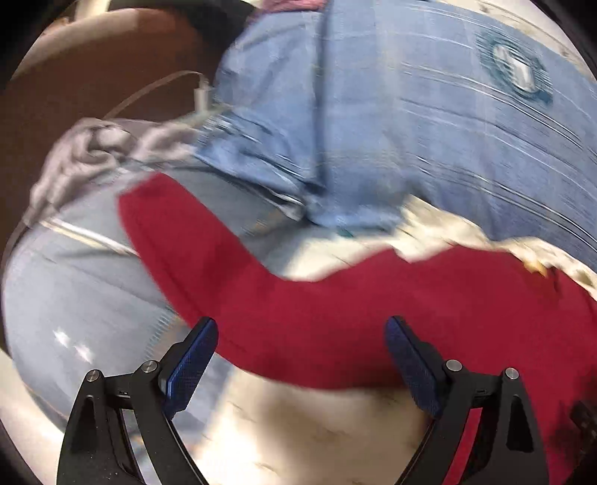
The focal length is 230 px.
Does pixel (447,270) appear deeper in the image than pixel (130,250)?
yes
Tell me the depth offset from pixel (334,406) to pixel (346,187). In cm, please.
~18.6 centimetres
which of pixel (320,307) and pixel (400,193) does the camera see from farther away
pixel (400,193)
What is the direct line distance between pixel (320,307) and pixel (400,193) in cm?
~20.4 centimetres
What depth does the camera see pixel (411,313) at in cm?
~16.2 centimetres
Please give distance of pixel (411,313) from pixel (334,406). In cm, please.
~9.2 centimetres
